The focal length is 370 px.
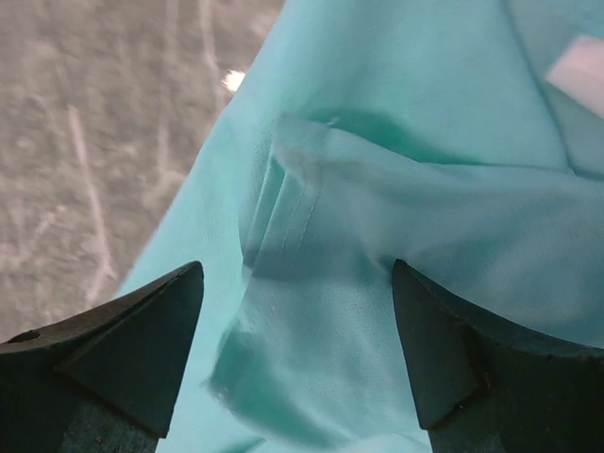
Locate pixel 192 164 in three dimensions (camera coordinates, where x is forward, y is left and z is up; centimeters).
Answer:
(17.6, 5.5, 2.8)

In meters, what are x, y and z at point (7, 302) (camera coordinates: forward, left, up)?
(0.299, 0.247, -0.063)

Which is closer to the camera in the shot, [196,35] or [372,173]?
[372,173]

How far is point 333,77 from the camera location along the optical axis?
0.435 feet

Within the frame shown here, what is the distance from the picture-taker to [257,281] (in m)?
0.155

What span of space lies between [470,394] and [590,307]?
0.243 feet

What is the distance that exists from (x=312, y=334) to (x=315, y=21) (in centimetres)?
11.9

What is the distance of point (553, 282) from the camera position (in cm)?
12.2

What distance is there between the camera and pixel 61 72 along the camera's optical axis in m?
0.191

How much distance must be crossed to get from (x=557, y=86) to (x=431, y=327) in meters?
0.081

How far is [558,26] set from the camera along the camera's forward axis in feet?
0.345

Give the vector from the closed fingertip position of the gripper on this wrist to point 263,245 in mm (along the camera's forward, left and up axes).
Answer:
(2, 13, 10)

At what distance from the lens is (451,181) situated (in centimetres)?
12.3

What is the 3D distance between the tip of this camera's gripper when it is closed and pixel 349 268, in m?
0.021

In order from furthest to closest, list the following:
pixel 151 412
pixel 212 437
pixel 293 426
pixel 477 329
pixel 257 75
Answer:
pixel 212 437 → pixel 293 426 → pixel 257 75 → pixel 151 412 → pixel 477 329

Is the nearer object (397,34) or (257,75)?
(397,34)

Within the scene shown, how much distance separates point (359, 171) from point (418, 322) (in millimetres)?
54

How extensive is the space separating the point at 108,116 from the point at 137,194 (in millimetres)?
42

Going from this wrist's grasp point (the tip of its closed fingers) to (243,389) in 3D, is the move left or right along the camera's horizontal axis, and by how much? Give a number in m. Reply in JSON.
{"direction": "left", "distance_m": 0.024}

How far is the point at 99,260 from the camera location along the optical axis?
0.754ft

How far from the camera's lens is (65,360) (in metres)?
0.066

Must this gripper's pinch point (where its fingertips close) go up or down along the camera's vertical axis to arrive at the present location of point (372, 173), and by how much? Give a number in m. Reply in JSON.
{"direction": "up", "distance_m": 0.037}

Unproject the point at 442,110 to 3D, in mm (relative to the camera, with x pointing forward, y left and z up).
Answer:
(122, -44, 38)

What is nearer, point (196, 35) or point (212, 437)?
point (196, 35)

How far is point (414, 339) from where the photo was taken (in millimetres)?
116

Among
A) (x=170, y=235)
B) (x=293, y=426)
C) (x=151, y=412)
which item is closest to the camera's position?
(x=151, y=412)

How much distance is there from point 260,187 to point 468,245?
8.3 cm
